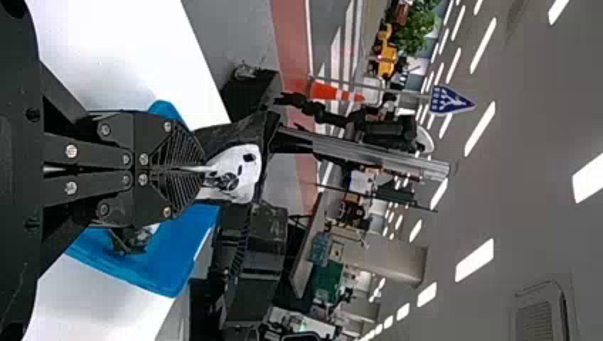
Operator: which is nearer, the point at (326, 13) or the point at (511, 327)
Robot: The point at (511, 327).
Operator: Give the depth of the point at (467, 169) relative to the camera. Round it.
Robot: About 18 feet.
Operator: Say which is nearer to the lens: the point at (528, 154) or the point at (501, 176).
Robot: The point at (528, 154).
